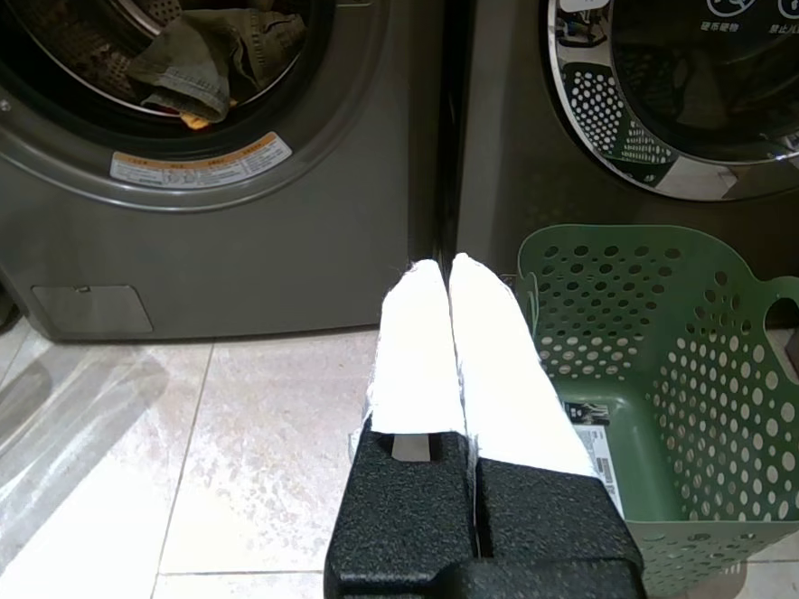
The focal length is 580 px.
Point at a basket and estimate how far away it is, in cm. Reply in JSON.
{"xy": [685, 380], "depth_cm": 78.5}
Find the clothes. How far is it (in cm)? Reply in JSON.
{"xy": [206, 54], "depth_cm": 77.1}
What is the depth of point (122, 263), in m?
0.863
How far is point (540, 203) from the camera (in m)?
0.803
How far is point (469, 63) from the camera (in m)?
0.675
